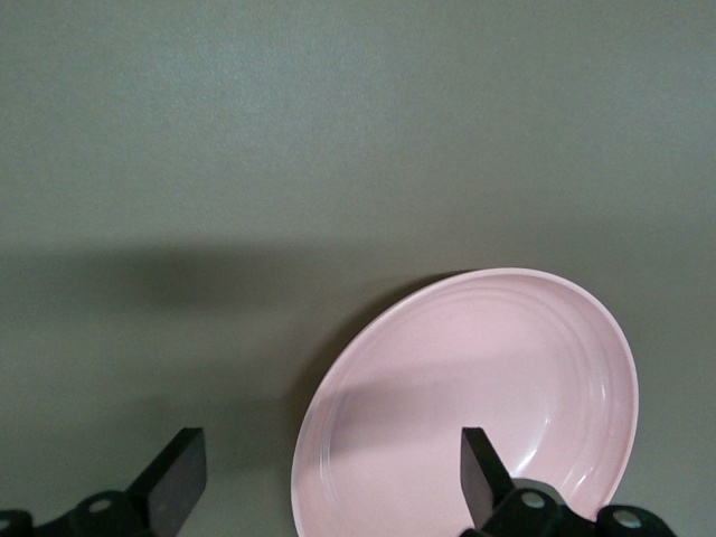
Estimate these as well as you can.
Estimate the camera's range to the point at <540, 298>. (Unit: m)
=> 0.225 m
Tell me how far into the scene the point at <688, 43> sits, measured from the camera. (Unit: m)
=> 0.232 m
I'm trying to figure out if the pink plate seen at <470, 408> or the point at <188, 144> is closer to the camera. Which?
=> the point at <188, 144>
